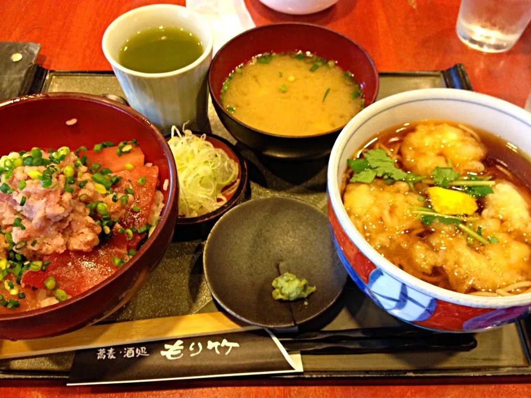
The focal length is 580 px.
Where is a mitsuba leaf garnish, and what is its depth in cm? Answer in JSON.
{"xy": [379, 168], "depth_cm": 34.0}
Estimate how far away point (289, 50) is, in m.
0.48
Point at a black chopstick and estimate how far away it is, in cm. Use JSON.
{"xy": [385, 344], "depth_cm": 33.8}
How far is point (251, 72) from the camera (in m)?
0.47
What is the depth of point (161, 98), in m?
0.42
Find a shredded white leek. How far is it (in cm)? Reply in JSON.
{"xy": [201, 173], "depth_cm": 40.3}
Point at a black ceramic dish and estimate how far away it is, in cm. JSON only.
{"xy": [270, 256], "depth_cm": 37.1}
